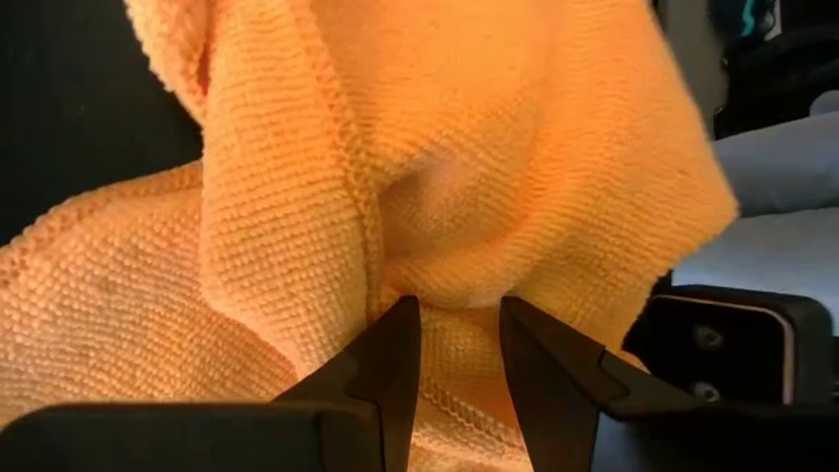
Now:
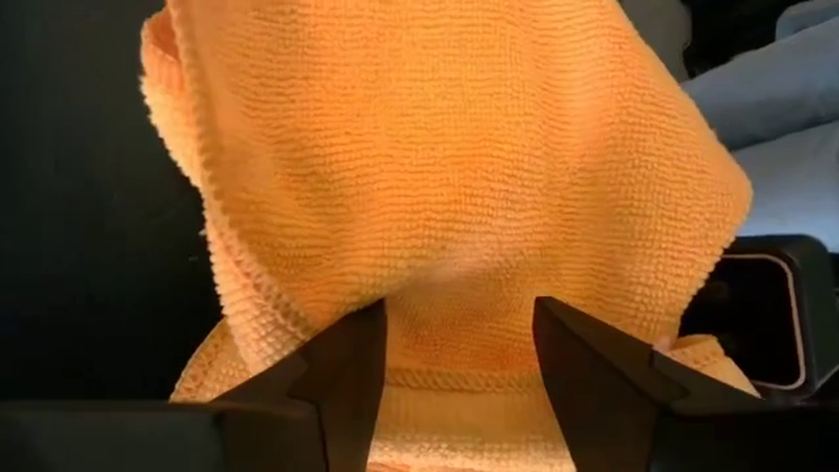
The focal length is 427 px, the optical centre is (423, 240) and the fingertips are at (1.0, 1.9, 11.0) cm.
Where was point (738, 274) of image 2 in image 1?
[731, 323]
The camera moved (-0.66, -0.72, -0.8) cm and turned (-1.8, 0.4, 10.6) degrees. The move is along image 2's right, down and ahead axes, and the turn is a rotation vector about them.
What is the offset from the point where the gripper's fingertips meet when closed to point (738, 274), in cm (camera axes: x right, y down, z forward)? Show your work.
Match in image 1: (731, 323)
Lens distortion: small
With the camera's turn undone = (731, 323) rotated by (1.8, -0.4, -10.6) degrees = (734, 252)
Disparity in y = 252 - 274 = -22 px
Pixels from centre = 252 - 240 = 12 px
Depth = (focal length × move down - pixels from centre × move ahead) / disparity = (427 × (-0.72) - 12 × (-0.8)) / (-22) = (-307.44 - (-9.6)) / (-22) = -297.84 / (-22) = 13.5 cm
Right of the camera = (x - centre x) × depth / focal length = (738 - 423) × 13.5 / 427 = 10.0 cm
Down from the camera = (y - centre y) × depth / focal length = (274 - 240) × 13.5 / 427 = 1.1 cm
Offset = (right, down, depth) - fingertips = (10.0, 1.1, 13.5) - (1.0, 1.9, 11.0) = (9.0, -0.8, 2.5) cm
Between the fingers? no
